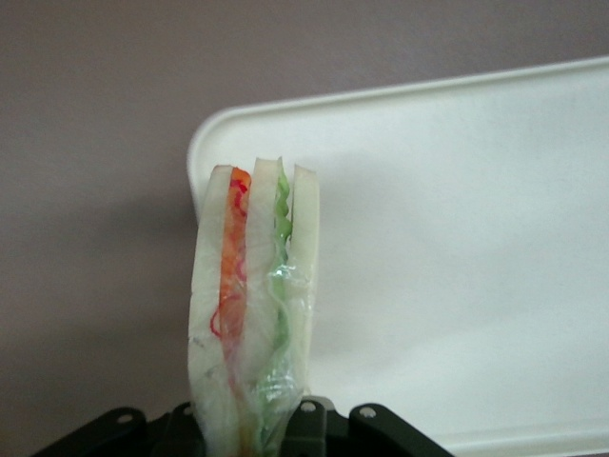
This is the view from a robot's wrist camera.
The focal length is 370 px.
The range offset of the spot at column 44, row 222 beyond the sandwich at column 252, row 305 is 12 cm.
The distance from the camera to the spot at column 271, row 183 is 14 cm.
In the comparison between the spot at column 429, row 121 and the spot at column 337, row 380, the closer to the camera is the spot at column 429, row 121.
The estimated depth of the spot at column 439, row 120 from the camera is 23 cm.
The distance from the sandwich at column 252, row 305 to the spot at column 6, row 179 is 22 cm.
